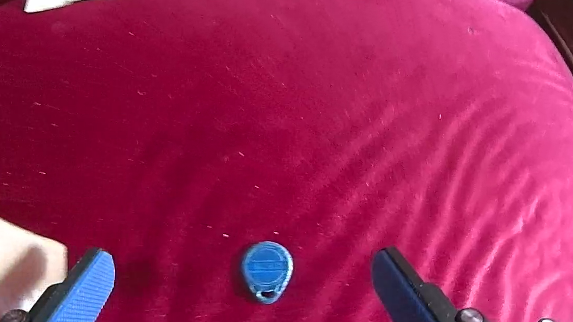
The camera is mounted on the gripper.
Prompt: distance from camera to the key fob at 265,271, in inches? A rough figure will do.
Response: Around 6 in

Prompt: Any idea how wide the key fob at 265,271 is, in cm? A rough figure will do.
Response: Around 3 cm

